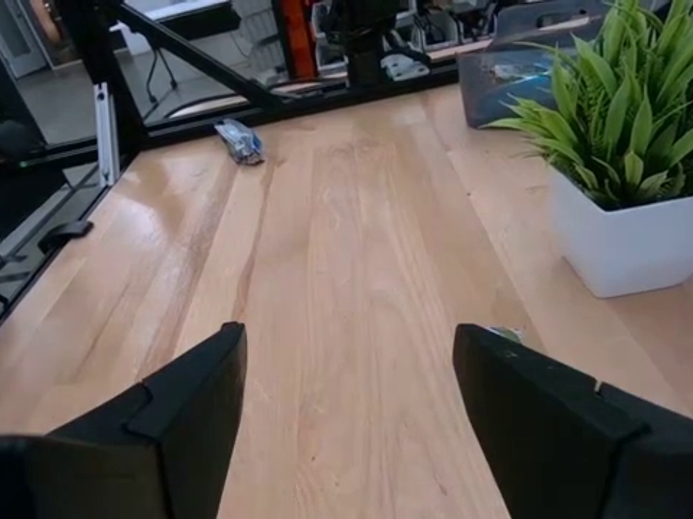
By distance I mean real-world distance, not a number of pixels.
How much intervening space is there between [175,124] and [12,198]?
8.206 feet

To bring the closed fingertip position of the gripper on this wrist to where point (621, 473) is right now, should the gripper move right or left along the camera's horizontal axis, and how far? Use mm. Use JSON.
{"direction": "right", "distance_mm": 33}

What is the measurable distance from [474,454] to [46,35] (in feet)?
18.50

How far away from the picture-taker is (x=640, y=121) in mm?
227

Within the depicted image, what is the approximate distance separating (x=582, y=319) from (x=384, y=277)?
12.8 centimetres

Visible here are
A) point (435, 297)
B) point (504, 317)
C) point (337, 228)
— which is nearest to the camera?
point (504, 317)

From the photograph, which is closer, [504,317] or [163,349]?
[504,317]

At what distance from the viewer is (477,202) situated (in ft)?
1.33

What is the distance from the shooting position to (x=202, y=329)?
0.34m

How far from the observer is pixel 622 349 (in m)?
0.26

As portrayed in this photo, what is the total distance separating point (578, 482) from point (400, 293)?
0.26 m

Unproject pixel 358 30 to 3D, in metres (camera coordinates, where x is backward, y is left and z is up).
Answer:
(-0.619, -0.015, 0.301)

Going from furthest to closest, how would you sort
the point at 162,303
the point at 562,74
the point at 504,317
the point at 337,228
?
the point at 337,228, the point at 162,303, the point at 504,317, the point at 562,74

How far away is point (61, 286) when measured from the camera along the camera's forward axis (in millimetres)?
420

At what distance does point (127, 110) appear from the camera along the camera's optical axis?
661mm

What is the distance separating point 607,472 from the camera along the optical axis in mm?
63

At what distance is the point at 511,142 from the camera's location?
1.589 ft

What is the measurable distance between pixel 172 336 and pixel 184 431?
11.54 inches

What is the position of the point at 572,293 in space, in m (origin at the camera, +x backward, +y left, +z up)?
(-0.302, -0.139, -0.021)

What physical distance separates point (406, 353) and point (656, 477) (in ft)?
0.76

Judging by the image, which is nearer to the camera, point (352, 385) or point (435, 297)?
point (352, 385)

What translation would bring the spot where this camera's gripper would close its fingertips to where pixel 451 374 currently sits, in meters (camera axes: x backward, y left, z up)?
(-0.159, -0.057, -0.045)

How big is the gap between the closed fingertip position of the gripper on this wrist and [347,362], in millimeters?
184

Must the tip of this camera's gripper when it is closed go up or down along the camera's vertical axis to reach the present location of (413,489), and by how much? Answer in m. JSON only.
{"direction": "down", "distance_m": 0.088}

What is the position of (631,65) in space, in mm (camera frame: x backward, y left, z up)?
(-237, -136, 93)

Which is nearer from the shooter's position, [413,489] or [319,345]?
[413,489]

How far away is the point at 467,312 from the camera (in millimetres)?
305
